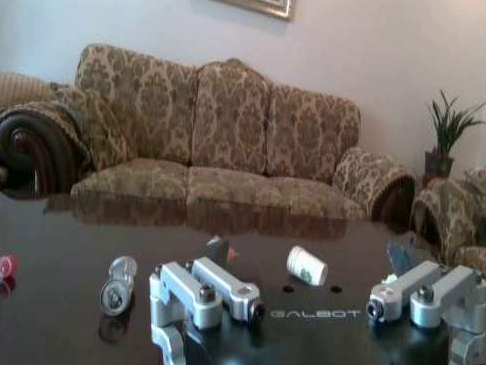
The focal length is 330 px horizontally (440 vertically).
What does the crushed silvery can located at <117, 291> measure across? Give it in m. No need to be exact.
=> 0.06 m
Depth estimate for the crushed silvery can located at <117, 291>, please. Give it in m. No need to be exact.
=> 0.69 m
